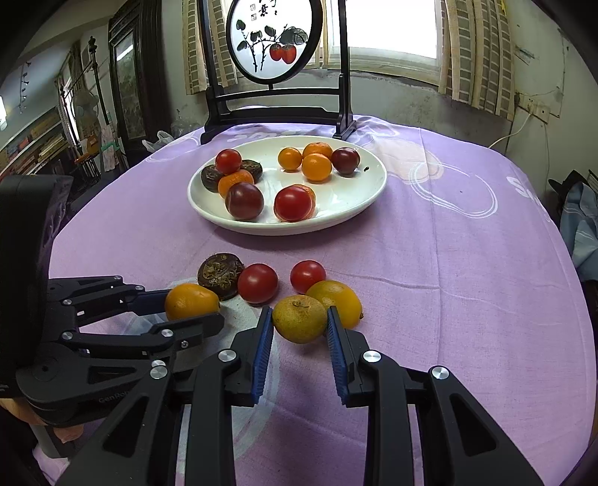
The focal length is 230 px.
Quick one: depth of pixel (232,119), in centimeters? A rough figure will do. 50
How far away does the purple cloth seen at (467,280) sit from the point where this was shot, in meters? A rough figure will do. 0.18
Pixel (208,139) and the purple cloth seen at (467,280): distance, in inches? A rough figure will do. 24
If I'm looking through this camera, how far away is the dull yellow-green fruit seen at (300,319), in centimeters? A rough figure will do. 11
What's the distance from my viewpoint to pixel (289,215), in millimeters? 188
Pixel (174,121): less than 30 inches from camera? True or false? False
